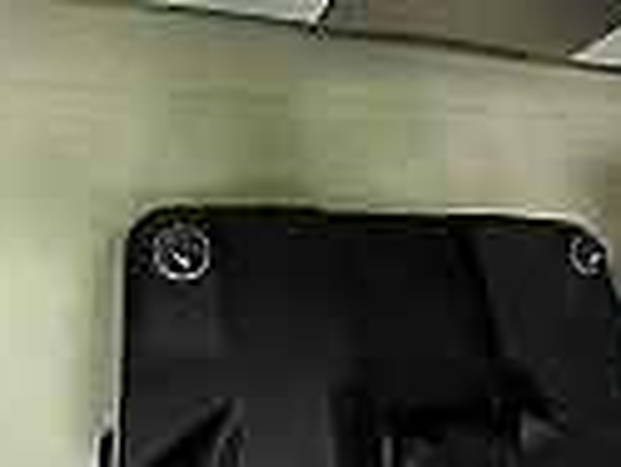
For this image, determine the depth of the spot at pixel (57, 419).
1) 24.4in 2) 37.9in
1)
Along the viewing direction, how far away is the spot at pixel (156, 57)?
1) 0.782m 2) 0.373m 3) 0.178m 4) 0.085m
1)
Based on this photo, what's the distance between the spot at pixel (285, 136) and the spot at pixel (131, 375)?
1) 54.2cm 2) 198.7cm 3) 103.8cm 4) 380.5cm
1)
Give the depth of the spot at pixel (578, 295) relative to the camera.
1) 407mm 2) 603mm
2)
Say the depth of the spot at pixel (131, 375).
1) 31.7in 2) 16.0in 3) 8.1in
2)
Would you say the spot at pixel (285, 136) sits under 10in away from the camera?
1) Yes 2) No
2)
